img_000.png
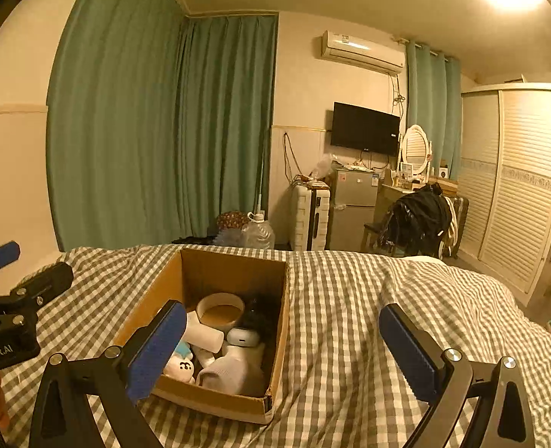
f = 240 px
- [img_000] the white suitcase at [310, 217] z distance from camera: 1.89 m
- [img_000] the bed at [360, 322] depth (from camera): 0.35 m
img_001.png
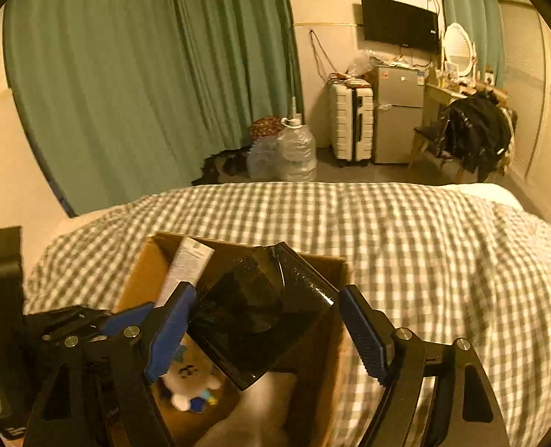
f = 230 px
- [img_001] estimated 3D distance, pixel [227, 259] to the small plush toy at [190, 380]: 0.12 m
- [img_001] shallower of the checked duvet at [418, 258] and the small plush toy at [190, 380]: the small plush toy
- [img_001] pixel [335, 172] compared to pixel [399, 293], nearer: pixel [399, 293]
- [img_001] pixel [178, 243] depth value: 0.20 m
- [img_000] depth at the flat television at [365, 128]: 2.06 m
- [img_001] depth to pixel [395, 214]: 0.28 m
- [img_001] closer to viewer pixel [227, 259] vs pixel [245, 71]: pixel [227, 259]
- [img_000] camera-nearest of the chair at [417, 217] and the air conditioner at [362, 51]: the chair
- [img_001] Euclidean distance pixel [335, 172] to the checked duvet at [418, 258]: 1.52 m
